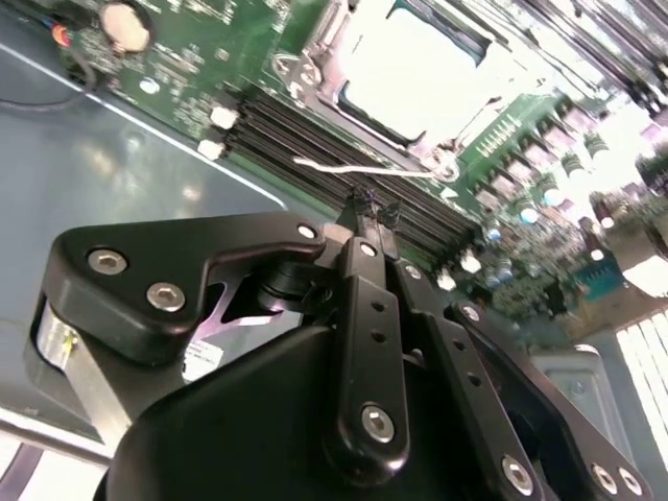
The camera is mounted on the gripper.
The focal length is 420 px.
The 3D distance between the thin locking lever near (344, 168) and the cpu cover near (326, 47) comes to 0.06 m.
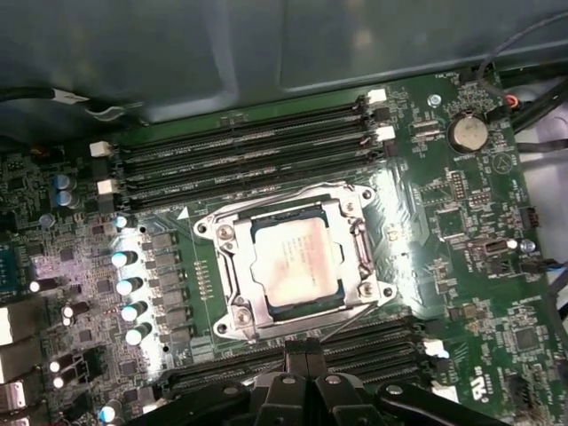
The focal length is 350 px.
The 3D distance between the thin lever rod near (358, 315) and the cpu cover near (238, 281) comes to 0.07 m.
